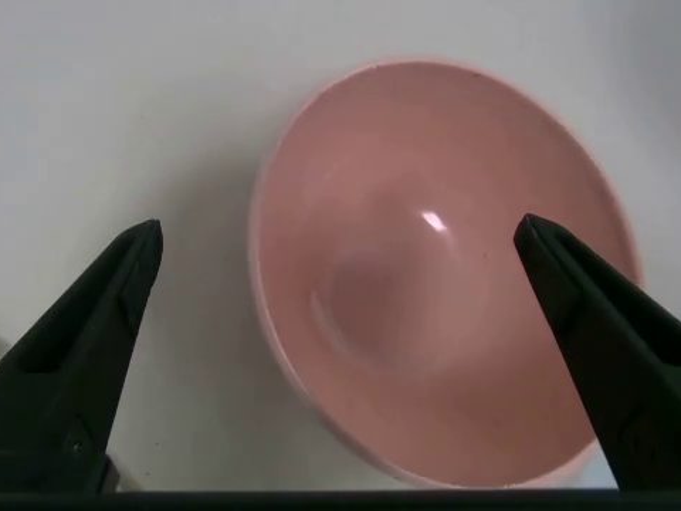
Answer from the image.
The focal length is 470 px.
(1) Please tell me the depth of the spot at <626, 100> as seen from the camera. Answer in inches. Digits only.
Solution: 13.5
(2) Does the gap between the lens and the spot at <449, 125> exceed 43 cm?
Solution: nope
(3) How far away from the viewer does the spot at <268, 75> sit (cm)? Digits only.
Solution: 25.5
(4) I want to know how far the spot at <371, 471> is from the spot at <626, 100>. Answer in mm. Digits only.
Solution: 312
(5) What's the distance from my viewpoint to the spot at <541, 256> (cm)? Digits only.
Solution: 11.8
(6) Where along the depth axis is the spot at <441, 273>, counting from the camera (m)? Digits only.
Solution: 0.231
